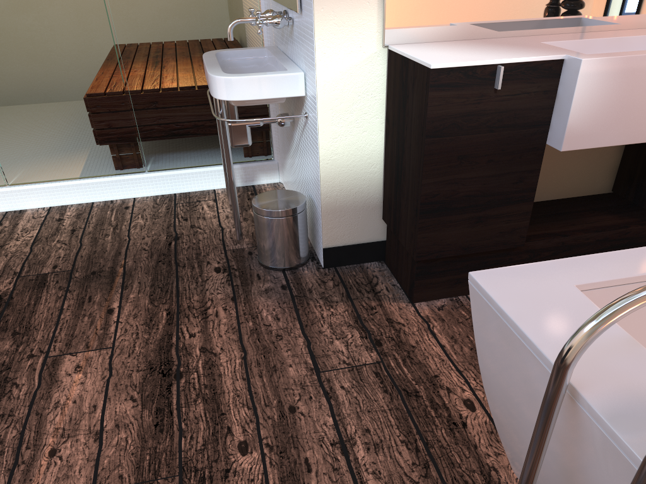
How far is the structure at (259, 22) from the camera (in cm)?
214.3
